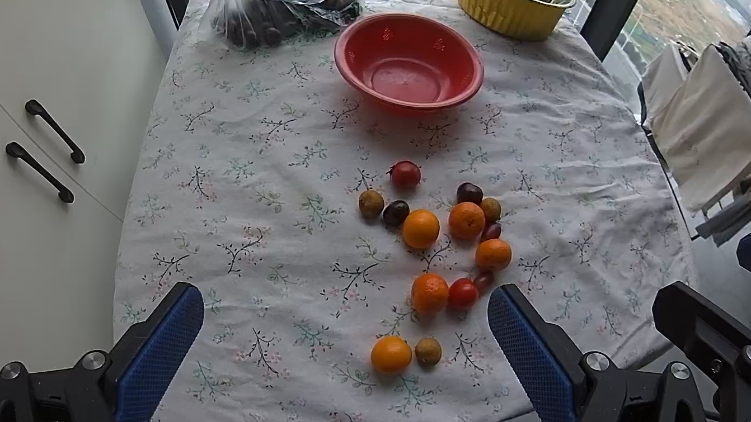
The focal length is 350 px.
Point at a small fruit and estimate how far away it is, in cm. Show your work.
Location: (421, 229)
Edges: (410, 251), (430, 211)
Span in pixels = √((430 - 410)² + (251 - 211)²) = 45 px
Real span ≈ 4.5 cm
Distance = focal length · real span / span in pixels = 350 · 4.5 / 45 = 35.0 cm
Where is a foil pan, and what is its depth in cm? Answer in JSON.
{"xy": [513, 4], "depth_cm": 46.9}
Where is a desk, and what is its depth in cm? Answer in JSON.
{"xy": [256, 144], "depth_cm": 41.8}
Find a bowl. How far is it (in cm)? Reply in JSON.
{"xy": [408, 64], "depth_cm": 48.8}
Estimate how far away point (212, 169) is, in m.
0.401
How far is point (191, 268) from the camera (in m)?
0.342
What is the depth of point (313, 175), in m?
0.394
